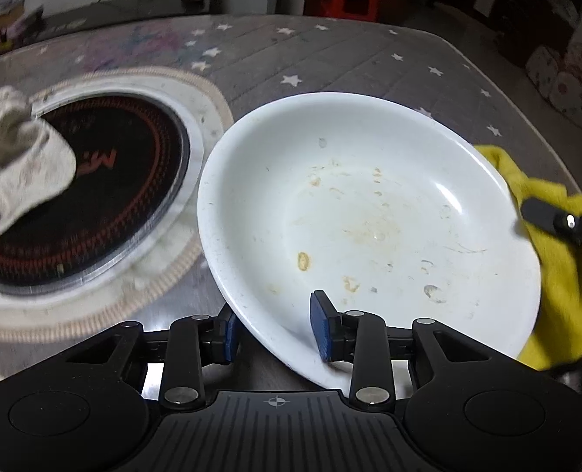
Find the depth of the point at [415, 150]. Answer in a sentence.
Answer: From the lens, the point at [415, 150] is about 23.0 centimetres away.
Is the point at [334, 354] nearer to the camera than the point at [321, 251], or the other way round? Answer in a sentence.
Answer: Depth-wise, of the point at [321, 251] and the point at [334, 354], the nearer is the point at [334, 354].
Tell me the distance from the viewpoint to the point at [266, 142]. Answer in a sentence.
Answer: The point at [266, 142] is at a depth of 19.6 centimetres.
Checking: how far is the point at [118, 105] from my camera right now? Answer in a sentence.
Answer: In this image, the depth of the point at [118, 105] is roughly 27.6 centimetres.
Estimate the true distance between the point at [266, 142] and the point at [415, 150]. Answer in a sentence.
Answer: The point at [415, 150] lies at a distance from the point at [266, 142] of about 11.6 centimetres.
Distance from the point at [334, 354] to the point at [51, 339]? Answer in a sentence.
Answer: The distance separating the point at [51, 339] and the point at [334, 354] is roughly 16.7 centimetres.
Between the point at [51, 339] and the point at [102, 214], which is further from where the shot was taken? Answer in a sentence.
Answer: Seen from the camera, of the point at [102, 214] and the point at [51, 339] the further one is the point at [102, 214].
